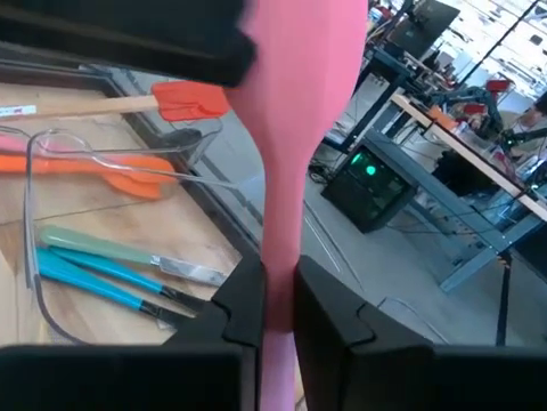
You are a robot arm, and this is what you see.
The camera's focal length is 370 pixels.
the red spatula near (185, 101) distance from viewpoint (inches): 16.0
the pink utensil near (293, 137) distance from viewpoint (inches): 3.9
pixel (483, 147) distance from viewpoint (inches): 108.0
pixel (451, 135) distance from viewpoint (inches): 104.2
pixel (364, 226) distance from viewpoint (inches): 109.3
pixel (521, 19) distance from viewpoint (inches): 134.2
